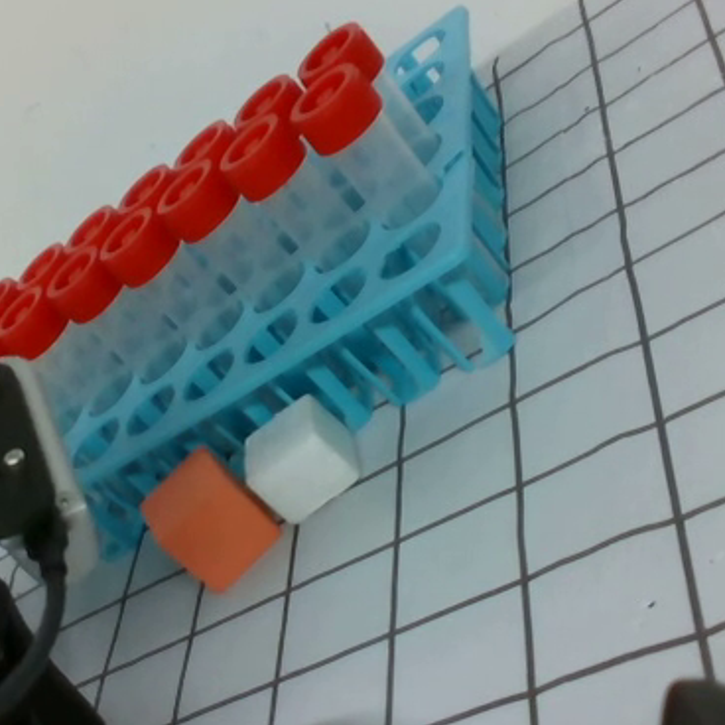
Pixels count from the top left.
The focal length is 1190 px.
The breadth of the white block near (300, 460) is about 4.1 centimetres.
The width of the orange block near (207, 521) is 4.7 centimetres.
The width across the cap near (339, 105) works out to 2.8 centimetres.
